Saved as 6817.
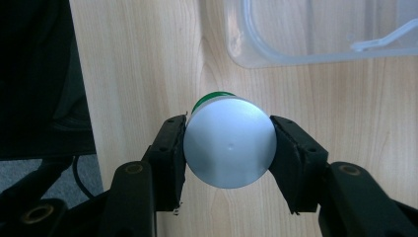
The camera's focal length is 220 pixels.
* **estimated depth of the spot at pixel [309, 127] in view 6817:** 260 millimetres
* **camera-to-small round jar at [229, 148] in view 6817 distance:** 85 millimetres
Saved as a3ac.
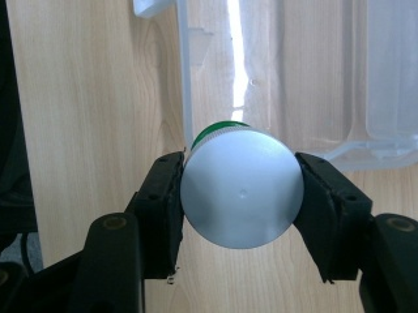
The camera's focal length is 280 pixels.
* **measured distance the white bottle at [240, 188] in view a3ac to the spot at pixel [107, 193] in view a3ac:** 234 millimetres
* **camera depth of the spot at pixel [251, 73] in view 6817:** 245 millimetres
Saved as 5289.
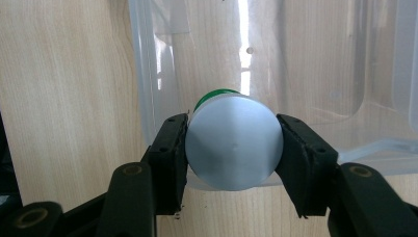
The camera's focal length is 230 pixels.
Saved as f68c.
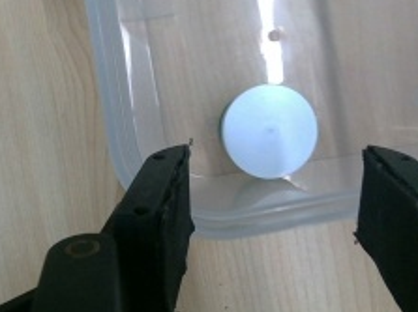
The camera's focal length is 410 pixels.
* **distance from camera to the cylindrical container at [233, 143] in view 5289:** 85 millimetres
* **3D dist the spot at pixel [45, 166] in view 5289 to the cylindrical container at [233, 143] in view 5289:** 210 millimetres
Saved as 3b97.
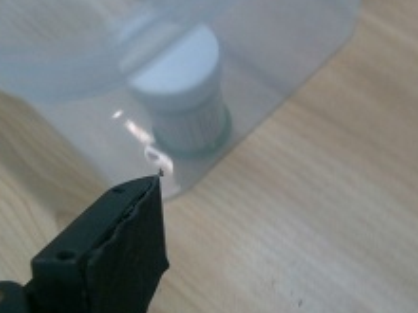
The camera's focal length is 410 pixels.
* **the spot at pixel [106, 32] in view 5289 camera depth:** 195 millimetres
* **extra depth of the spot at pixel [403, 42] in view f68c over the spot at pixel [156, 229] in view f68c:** 150 millimetres
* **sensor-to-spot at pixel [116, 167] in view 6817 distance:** 246 millimetres
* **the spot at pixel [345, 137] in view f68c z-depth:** 226 millimetres
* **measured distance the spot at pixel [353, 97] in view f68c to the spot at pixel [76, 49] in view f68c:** 154 millimetres
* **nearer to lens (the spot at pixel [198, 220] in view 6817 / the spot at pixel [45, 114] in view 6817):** The spot at pixel [198, 220] in view 6817
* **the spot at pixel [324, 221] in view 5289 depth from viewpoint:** 232 millimetres
